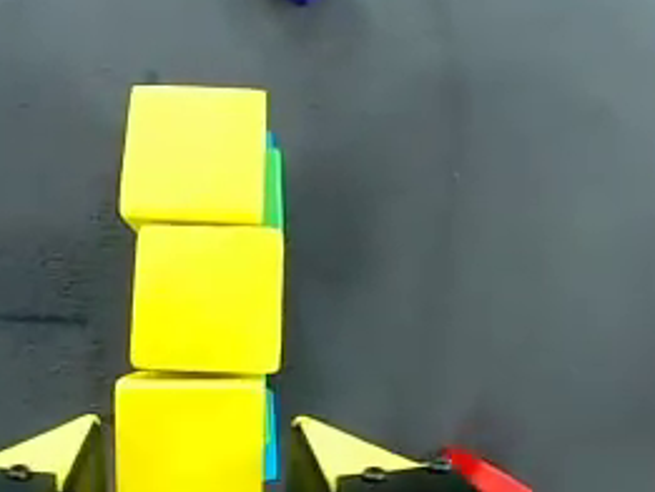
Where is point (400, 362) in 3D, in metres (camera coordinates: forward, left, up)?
(0.202, -0.029, -0.045)

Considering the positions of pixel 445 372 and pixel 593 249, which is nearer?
pixel 445 372

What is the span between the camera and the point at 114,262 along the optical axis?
186 millimetres

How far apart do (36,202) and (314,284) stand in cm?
11.4

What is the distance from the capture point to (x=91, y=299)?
0.182m

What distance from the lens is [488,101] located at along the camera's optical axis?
23.2 centimetres

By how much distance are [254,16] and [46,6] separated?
9.7cm

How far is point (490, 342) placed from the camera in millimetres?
211

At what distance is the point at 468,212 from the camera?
219 mm

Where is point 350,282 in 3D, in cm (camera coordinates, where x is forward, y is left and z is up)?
(20.3, -0.9, -1.4)

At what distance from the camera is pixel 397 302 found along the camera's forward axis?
206 mm

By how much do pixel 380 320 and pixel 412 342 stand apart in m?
0.016

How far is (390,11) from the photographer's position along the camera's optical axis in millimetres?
231

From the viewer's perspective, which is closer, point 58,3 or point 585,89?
point 58,3

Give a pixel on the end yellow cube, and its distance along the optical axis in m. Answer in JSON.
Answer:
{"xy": [189, 490], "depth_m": 0.106}

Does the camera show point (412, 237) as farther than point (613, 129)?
No

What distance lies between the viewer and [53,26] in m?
0.196

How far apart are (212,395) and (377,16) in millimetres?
189
